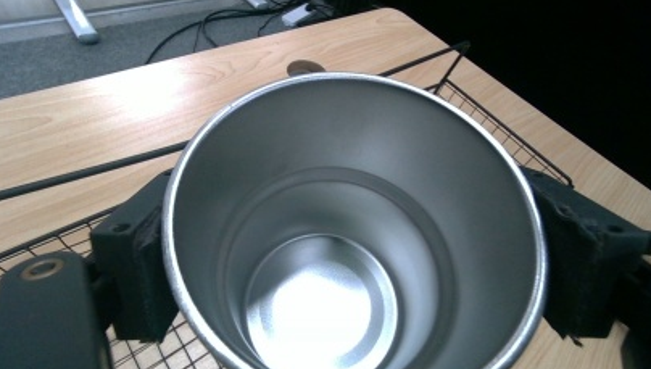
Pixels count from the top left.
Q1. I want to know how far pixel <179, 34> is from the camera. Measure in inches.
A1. Approximately 60.5in.

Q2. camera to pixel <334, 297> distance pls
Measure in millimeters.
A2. It's about 112mm away.

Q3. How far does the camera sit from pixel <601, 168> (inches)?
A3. Roughly 16.8in from the viewpoint.

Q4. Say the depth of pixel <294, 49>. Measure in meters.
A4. The depth is 0.451m.

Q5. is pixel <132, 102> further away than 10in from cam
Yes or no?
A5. yes

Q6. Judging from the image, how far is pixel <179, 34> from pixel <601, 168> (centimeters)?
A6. It's about 161.5cm.

